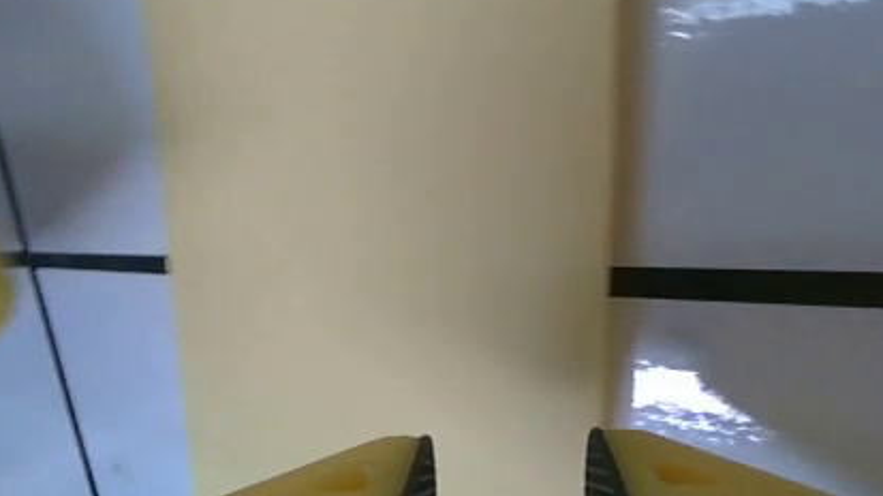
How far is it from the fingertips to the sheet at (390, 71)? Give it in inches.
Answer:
The gap from the gripper tips to the sheet is around 2.2 inches.
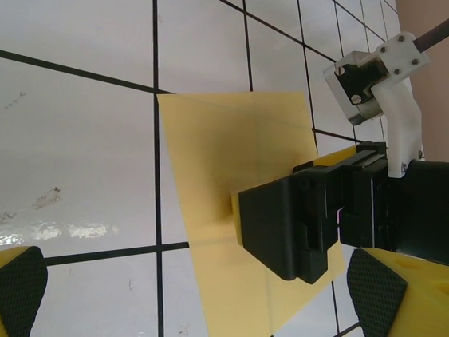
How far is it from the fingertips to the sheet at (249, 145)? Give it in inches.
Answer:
The gap from the gripper tips to the sheet at (249, 145) is around 7.0 inches.
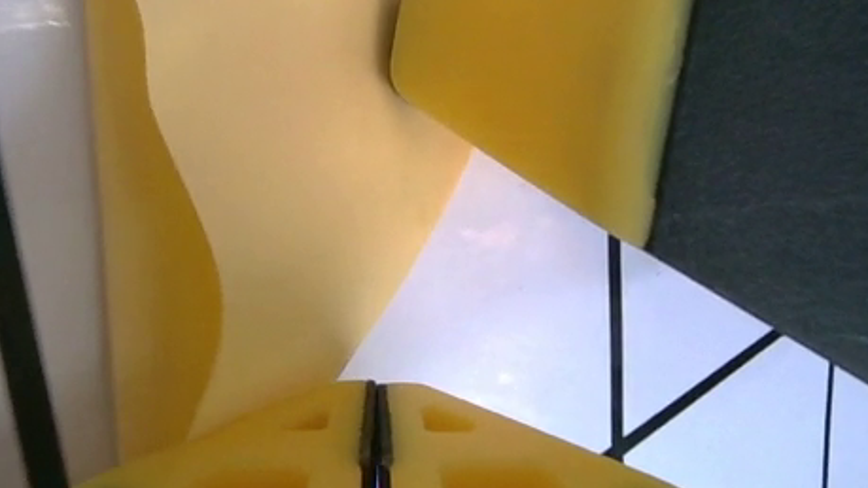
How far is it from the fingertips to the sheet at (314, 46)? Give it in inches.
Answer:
The gap from the gripper tips to the sheet at (314, 46) is around 1.8 inches.
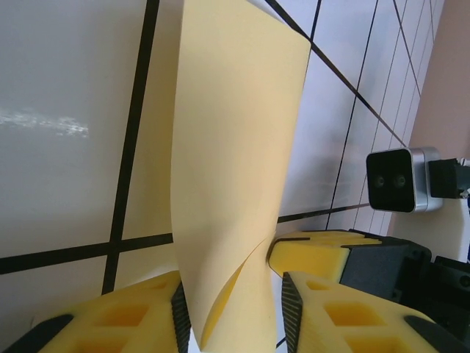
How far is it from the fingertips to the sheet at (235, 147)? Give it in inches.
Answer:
The gap from the gripper tips to the sheet at (235, 147) is around 2.1 inches.
